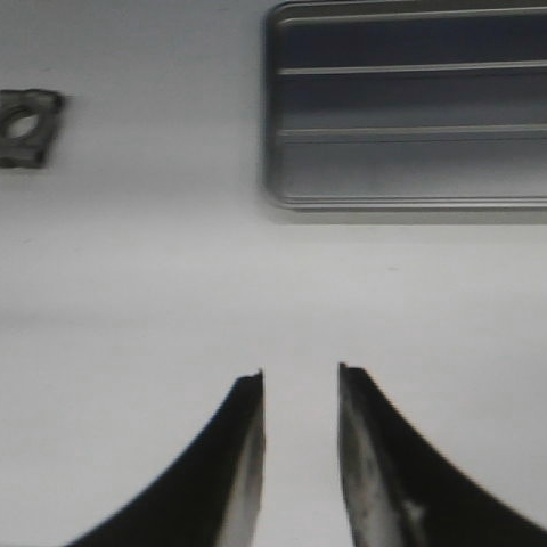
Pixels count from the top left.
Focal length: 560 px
Operator: Is the grey metal tray at column 426, row 103 at a distance of less than 40 cm from the tips of the gripper fingers?
Robot: Yes
